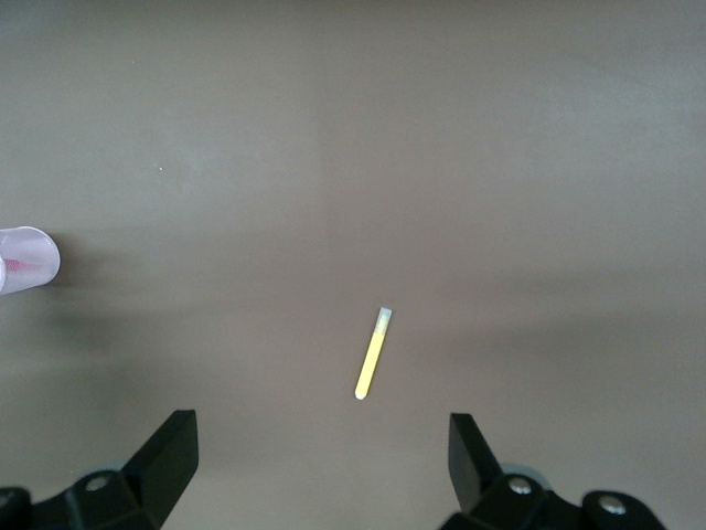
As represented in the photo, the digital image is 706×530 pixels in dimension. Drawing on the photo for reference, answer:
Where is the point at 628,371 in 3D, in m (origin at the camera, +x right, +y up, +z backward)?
(0.375, -0.144, -0.583)

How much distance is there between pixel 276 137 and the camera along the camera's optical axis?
1.798 ft

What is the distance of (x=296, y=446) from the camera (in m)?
0.615

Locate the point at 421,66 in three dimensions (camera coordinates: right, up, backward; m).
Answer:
(0.082, 0.249, -0.529)

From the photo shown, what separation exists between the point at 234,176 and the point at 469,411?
0.455m

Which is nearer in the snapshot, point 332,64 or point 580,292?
point 332,64

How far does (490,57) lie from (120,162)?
493mm

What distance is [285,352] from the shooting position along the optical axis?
593 millimetres

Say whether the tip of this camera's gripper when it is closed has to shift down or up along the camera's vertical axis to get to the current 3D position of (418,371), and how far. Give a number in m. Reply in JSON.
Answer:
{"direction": "down", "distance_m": 0.085}

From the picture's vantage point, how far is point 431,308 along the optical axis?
577 millimetres

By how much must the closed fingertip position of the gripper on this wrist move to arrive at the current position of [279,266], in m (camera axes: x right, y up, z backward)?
(-0.091, 0.060, -0.411)

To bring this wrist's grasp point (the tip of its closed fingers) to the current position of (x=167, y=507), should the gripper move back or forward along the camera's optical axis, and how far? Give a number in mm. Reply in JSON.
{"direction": "back", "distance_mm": 40}

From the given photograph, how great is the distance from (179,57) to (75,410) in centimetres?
51.4

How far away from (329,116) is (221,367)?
1.218 feet

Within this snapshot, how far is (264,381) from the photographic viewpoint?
0.601m

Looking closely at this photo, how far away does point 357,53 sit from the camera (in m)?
0.529

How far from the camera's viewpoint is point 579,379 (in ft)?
1.925

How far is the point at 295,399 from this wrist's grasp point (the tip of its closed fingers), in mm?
464

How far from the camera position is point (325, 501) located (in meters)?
0.628

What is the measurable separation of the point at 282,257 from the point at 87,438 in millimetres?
402

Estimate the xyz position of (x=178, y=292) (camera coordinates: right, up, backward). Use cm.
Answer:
(-24.4, -3.5, -58.4)

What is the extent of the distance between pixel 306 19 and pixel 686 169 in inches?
20.34

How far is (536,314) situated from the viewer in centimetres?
57.4

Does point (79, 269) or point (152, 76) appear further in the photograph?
point (79, 269)
